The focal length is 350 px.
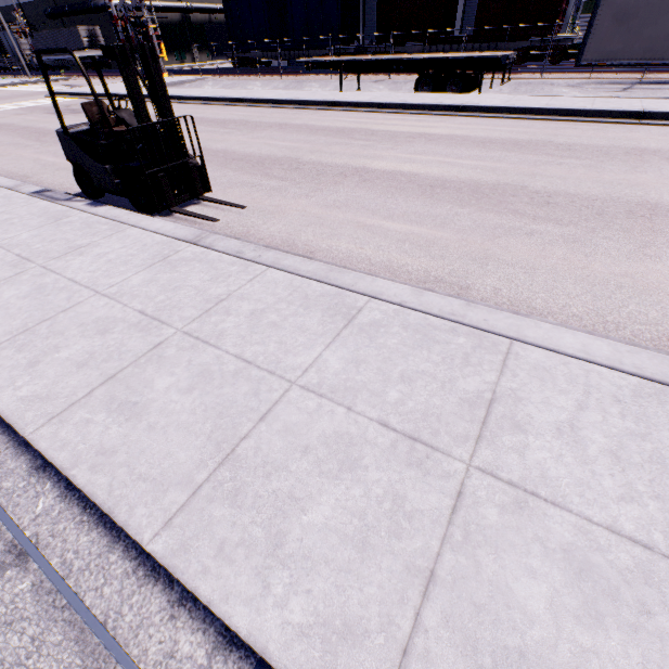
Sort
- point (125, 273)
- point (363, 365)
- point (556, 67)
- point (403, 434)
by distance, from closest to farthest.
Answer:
point (403, 434) < point (363, 365) < point (125, 273) < point (556, 67)

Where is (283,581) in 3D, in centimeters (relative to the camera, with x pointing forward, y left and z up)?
(159, 24, -114)

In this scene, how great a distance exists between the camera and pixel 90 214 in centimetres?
529

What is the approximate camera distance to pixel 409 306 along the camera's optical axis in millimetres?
3158

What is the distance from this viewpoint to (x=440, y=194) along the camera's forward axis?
6.13 m

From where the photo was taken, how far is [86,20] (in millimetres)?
43211

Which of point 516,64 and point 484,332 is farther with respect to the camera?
point 516,64

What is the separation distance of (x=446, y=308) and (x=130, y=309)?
2.96 m

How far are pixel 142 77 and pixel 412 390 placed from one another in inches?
256

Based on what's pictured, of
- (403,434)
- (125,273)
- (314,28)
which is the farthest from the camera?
(314,28)

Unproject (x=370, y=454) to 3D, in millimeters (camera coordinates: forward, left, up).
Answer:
(2064, -212, -717)

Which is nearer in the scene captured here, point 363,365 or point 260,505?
point 260,505

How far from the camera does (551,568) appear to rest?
160 centimetres

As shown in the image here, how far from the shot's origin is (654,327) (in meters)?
3.25

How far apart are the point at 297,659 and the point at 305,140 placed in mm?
10903

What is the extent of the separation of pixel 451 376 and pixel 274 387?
128 centimetres

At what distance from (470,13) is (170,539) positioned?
115ft

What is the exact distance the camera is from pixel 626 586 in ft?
5.07

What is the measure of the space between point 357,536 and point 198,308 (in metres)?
2.44

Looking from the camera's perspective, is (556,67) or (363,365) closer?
(363,365)

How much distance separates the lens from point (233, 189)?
6.79 metres

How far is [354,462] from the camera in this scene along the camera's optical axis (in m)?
2.03

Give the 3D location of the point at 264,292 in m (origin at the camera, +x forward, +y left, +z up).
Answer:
(3.45, 0.71, 0.42)
